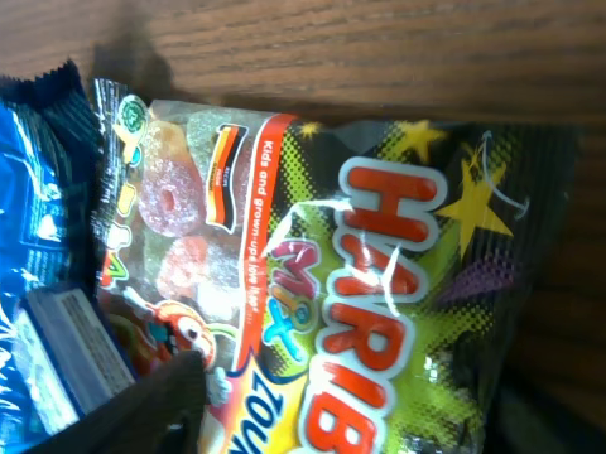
Prompt: From this vantage point, how far off is the Haribo packet at pixel column 246, row 270? Answer in m. Just the number.
Response: 0.107

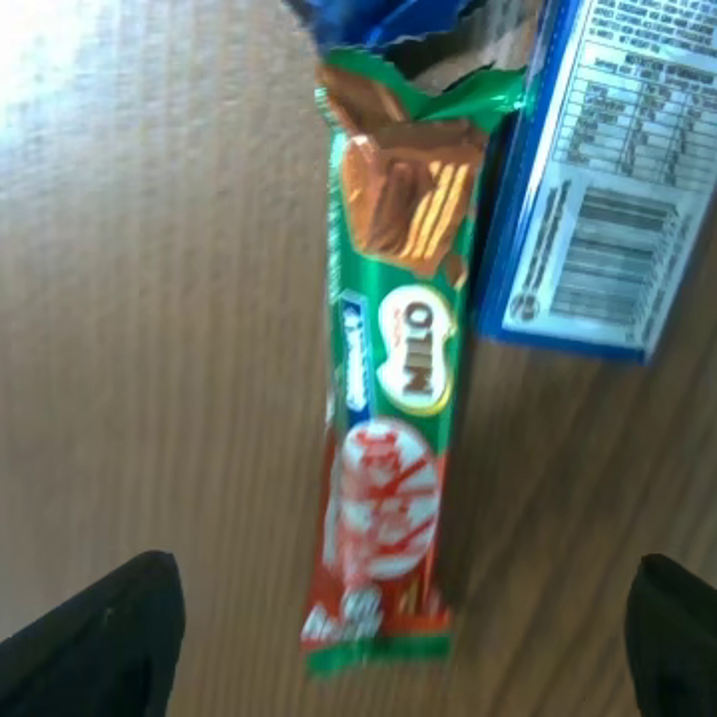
Prompt: From this vantage point, how far off is the blue packet at pixel column 644, row 62? Answer in m. Just the number.
Response: 0.110

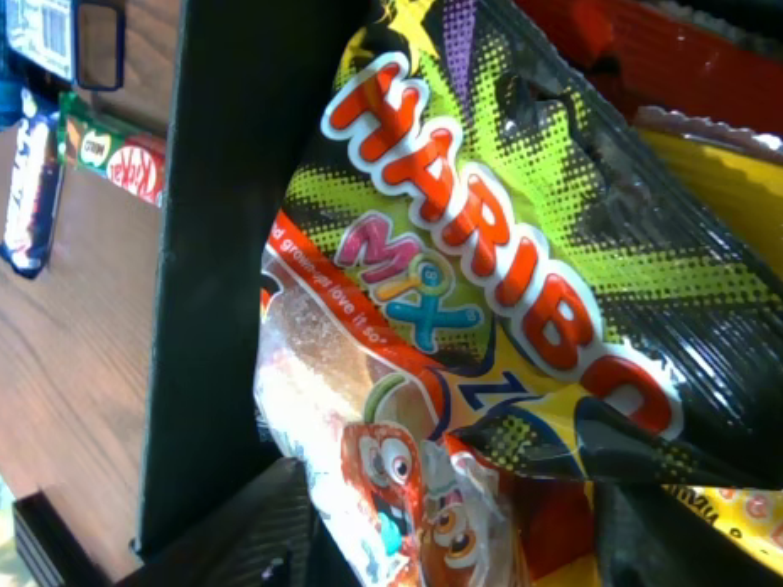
Prompt: From this vantage point, how far off is the dark packet at pixel column 22, row 248? Answer in m. Just the number.
Response: 0.354

